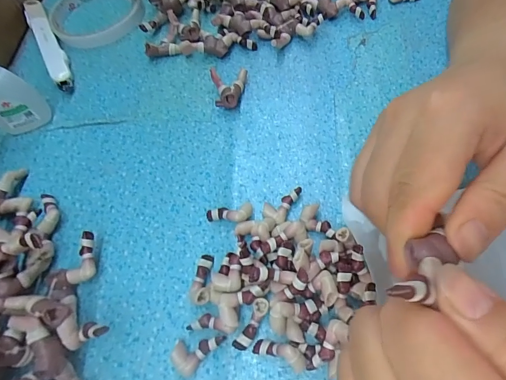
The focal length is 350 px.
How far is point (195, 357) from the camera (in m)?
0.18
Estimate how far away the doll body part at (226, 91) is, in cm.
27.1
